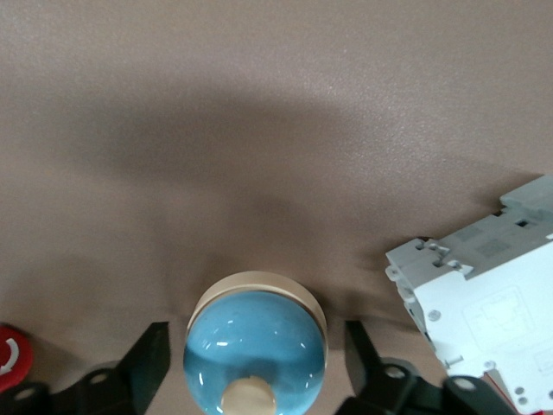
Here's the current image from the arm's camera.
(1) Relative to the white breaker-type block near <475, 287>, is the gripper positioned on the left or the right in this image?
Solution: Left
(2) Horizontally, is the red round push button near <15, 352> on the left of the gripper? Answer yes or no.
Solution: Yes
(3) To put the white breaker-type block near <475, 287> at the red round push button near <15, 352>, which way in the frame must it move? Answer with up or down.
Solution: Down
